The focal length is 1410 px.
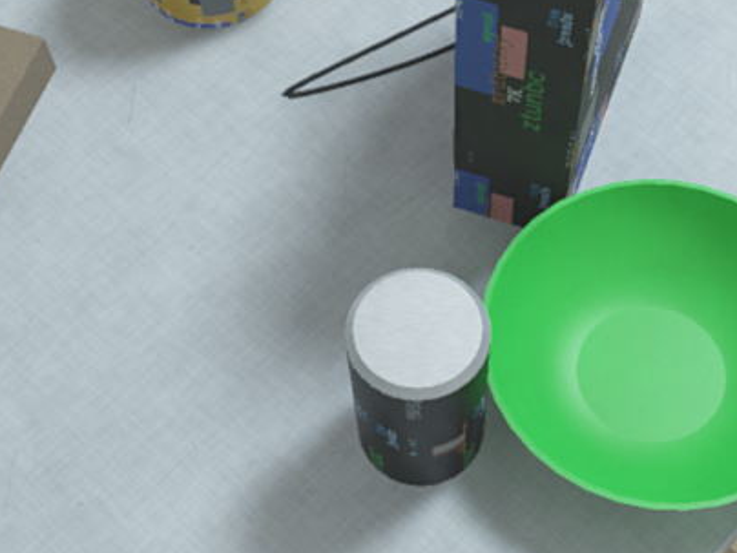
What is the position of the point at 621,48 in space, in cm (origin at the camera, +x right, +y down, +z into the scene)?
(14.2, -12.8, 79.8)

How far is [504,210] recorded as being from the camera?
0.79 metres

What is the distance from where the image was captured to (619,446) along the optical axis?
2.381ft

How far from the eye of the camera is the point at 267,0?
86.6 cm

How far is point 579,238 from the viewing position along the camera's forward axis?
75.7cm

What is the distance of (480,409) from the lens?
2.219 ft

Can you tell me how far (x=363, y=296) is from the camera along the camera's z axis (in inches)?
25.31

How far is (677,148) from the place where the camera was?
0.81 meters

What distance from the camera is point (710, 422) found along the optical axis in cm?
73.0

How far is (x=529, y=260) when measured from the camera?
0.74 metres

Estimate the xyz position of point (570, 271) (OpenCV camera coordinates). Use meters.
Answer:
(0.109, -0.003, 0.759)

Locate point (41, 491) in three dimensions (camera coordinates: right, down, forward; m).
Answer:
(-0.169, 0.112, 0.735)
